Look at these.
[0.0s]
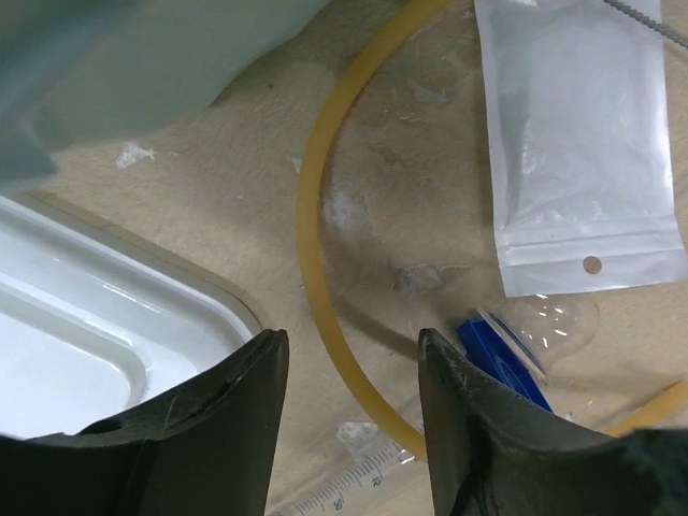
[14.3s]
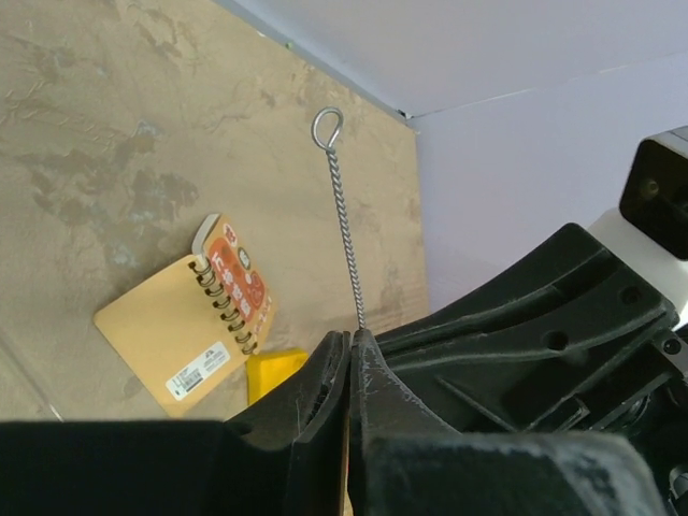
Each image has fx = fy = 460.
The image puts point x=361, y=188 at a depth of 0.645 m.
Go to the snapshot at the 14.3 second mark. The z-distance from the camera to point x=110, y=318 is 0.319 m.
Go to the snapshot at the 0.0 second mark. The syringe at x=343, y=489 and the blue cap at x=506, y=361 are 0.095 m apart.
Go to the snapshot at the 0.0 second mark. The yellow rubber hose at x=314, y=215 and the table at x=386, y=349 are 0.058 m apart.
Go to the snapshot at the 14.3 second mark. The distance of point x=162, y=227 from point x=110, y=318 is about 0.082 m.
